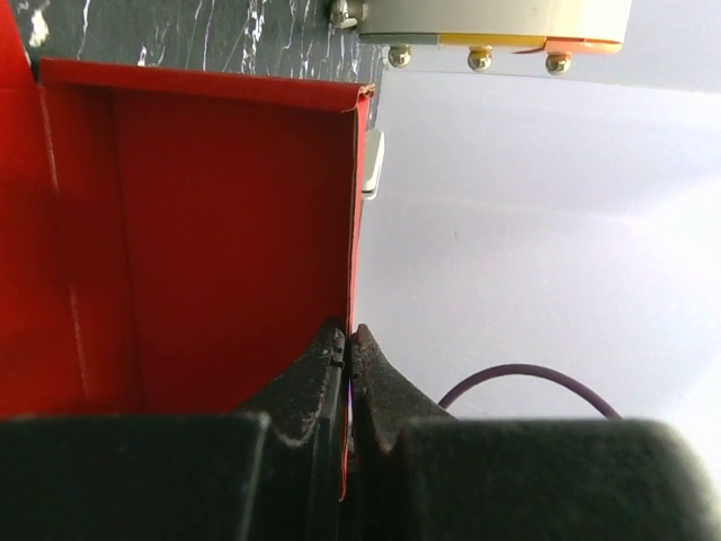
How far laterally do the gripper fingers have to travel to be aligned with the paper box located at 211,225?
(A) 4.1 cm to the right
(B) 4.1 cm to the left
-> (B)
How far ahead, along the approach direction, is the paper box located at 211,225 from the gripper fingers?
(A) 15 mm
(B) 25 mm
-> (B)
